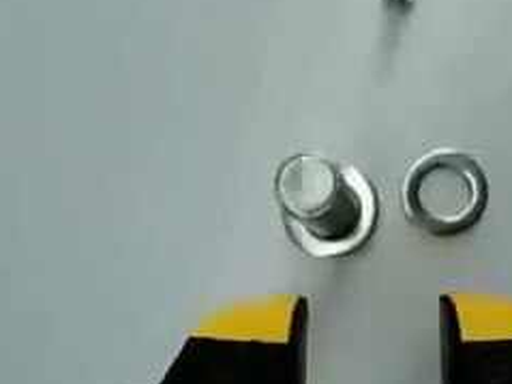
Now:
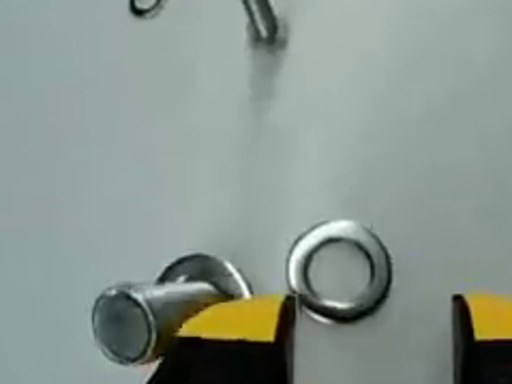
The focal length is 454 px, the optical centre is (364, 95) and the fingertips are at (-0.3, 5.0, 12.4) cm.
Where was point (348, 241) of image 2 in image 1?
[455, 167]
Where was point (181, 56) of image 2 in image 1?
[314, 11]
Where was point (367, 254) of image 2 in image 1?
[470, 179]
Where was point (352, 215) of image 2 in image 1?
[461, 148]
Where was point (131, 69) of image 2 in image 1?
[266, 19]
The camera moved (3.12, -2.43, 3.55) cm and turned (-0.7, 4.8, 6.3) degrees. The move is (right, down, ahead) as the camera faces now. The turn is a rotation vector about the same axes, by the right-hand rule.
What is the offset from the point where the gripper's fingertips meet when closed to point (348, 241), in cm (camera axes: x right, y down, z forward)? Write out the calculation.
In image 1: (455, 167)
Lens distortion: small
Without the rotation = (455, 167) rotated by (0.7, -4.8, -6.3) degrees = (423, 152)
Disparity in y = 152 - 241 = -89 px
Pixels from centre = 152 - 95 = 57 px
Depth = (focal length · move down - pixels from centre · move ahead) / disparity = (454 · (-2.43) - 57 · 3.55) / (-89) = (-1103.22 - 202.35) / (-89) = -1305.57 / (-89) = 14.7 cm
Right of the camera ≈ -0.5 cm
Down from the camera ≈ 4.9 cm
From the fingertips = (right, down, depth) - fingertips = (-0.5, 4.9, 14.7) - (-0.3, 5.0, 12.4) = (-0.2, -0.1, 2.3) cm
Between the fingers? no
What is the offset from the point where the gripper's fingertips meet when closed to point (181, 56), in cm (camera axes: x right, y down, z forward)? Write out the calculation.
In image 1: (314, 11)
Lens distortion: too large to triangulate
Estimated depth ≈ 18.0 cm
Right of the camera ≈ -7.7 cm
Down from the camera ≈ -1.6 cm
From the fingertips = (right, down, depth) - fingertips = (-7.7, -1.6, 18.0) - (-0.3, 5.0, 12.4) = (-7.4, -6.6, 5.6) cm
Between the fingers? no
